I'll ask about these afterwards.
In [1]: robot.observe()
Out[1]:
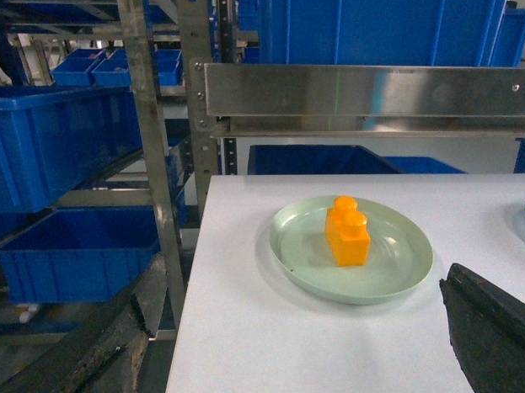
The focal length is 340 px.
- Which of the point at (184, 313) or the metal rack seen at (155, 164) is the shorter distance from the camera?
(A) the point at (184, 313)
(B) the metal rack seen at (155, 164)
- (A) the point at (184, 313)
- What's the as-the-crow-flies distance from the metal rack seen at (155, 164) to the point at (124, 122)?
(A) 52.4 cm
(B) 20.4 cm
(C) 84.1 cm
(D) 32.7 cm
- (D) 32.7 cm
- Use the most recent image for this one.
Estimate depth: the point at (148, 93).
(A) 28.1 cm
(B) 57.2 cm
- (B) 57.2 cm
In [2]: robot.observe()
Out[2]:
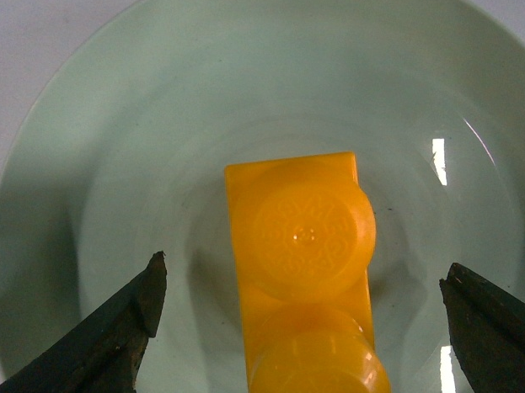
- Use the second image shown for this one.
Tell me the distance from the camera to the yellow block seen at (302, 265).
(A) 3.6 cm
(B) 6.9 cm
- (B) 6.9 cm
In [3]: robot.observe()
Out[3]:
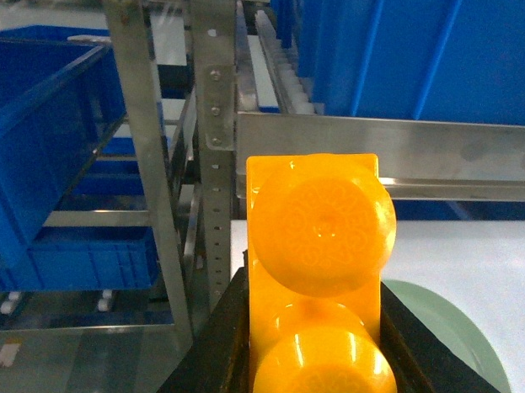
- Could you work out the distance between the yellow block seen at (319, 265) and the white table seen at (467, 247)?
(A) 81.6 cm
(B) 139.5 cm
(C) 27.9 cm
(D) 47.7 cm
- (D) 47.7 cm
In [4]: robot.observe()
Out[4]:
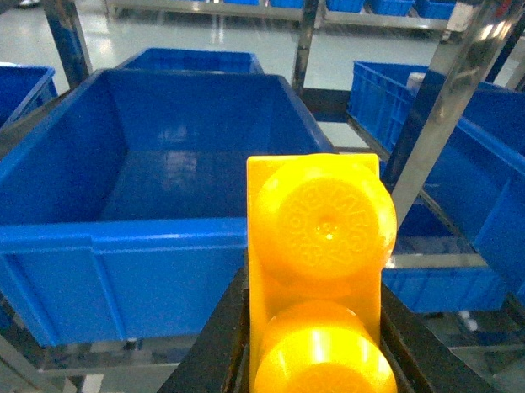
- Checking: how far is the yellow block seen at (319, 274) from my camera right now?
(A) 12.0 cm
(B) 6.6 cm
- (B) 6.6 cm
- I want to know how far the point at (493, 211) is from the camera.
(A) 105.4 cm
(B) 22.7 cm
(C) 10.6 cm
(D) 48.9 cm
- (D) 48.9 cm
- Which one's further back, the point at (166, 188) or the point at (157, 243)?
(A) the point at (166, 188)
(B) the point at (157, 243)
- (A) the point at (166, 188)
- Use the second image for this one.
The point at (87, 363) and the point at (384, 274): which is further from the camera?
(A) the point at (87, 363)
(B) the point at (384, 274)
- (B) the point at (384, 274)
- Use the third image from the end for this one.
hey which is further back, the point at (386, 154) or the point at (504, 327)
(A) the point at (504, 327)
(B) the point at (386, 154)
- (B) the point at (386, 154)
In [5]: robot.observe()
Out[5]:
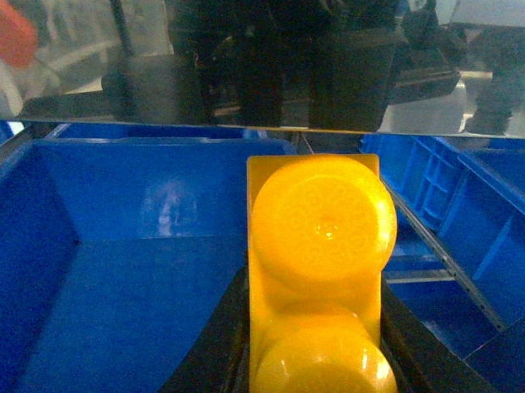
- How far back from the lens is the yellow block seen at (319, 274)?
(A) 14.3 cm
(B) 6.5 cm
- (B) 6.5 cm
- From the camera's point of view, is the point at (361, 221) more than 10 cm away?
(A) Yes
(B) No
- (B) No
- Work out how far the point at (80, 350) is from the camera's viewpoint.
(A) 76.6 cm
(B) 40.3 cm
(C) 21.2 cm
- (B) 40.3 cm
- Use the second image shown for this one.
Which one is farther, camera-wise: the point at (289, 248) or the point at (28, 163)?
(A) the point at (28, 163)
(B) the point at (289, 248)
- (A) the point at (28, 163)
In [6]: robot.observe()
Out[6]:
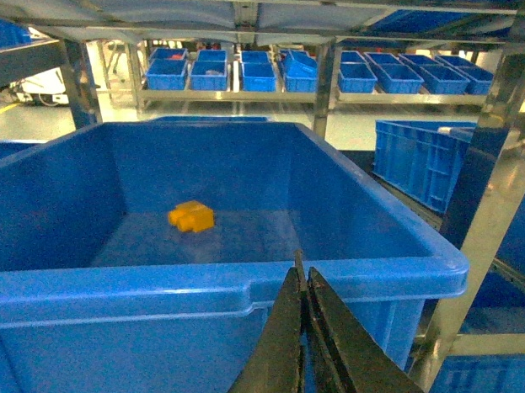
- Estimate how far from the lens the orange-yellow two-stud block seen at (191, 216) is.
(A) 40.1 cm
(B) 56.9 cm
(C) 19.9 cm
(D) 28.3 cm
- (B) 56.9 cm
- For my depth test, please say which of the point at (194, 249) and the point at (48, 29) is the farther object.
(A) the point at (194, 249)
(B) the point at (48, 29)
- (B) the point at (48, 29)
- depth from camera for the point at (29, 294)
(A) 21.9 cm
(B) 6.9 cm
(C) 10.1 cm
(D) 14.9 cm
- (D) 14.9 cm
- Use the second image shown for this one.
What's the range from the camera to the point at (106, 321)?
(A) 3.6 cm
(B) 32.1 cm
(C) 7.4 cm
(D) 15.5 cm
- (C) 7.4 cm
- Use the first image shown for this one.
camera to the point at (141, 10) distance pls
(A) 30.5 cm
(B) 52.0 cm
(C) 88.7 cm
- (B) 52.0 cm
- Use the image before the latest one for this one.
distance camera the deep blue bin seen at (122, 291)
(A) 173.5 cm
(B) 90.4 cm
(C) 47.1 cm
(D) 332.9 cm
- (C) 47.1 cm
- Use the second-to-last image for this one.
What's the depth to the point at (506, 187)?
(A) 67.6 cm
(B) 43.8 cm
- (B) 43.8 cm
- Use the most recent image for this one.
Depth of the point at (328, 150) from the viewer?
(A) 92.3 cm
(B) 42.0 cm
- (B) 42.0 cm
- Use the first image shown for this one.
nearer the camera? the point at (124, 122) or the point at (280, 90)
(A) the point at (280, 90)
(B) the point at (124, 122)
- (A) the point at (280, 90)
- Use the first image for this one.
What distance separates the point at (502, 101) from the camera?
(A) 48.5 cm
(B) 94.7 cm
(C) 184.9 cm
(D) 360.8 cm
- (A) 48.5 cm
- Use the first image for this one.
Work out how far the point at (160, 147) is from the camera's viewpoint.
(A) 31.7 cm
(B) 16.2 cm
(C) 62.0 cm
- (C) 62.0 cm
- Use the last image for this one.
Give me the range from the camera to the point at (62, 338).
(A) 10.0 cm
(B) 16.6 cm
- (B) 16.6 cm
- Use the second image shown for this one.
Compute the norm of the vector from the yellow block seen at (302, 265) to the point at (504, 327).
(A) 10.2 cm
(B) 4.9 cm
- (B) 4.9 cm
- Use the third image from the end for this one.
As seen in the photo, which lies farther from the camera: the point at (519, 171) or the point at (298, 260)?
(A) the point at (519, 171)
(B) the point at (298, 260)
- (A) the point at (519, 171)
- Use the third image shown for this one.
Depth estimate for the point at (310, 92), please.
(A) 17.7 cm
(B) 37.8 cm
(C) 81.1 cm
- (B) 37.8 cm
